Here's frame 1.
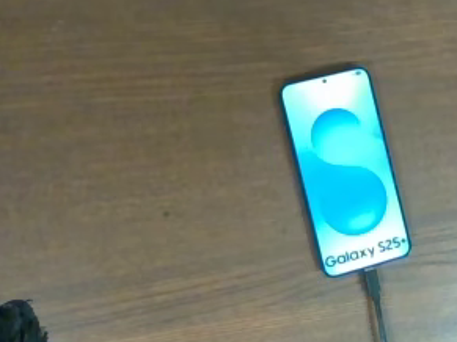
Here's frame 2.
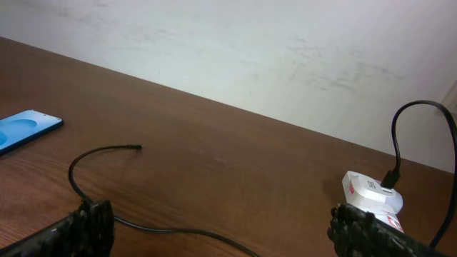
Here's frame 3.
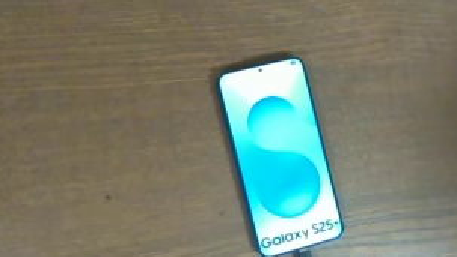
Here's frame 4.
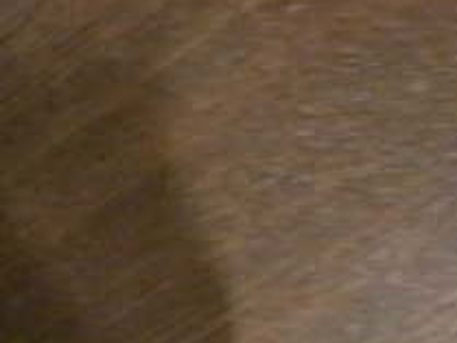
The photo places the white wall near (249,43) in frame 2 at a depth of 569 millimetres.
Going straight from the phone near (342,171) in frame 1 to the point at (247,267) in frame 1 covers 107 millimetres.
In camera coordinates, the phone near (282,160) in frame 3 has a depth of 407 millimetres.
